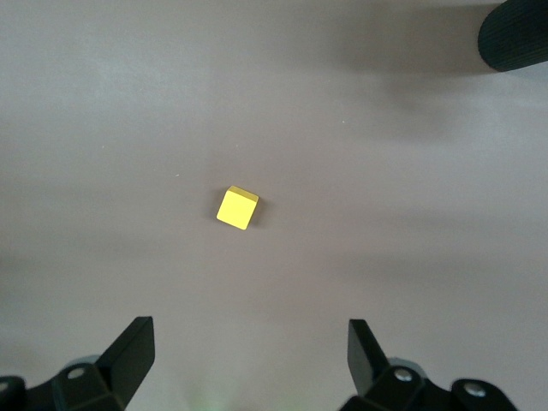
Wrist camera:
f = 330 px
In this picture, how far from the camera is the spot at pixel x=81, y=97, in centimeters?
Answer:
53.2
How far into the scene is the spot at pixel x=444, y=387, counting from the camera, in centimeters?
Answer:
63.5
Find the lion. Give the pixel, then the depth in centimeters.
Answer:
not in the image
